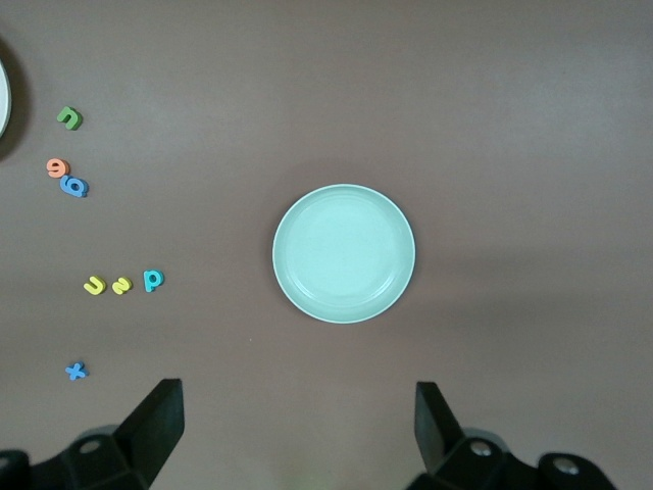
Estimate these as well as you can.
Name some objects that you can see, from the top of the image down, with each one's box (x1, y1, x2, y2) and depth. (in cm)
orange letter: [46, 158, 69, 179]; 54.0 cm
turquoise plate: [272, 184, 415, 324]; 56.9 cm
blue letter p: [144, 270, 164, 293]; 57.7 cm
blue plus sign: [65, 362, 88, 381]; 59.7 cm

